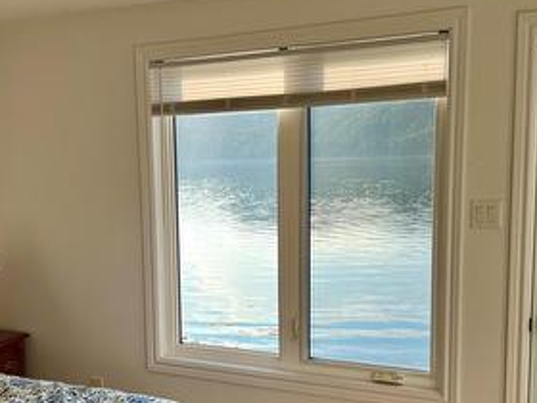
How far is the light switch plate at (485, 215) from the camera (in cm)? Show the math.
Edges: (469, 214), (502, 214)
Actual size: about 13.4 cm
Size in the image = 502 - 469 = 33 px
Focal length: about 740 px
Depth = focal length * actual size / size in the image = 740 * 13.4 / 33 = 300.5 cm
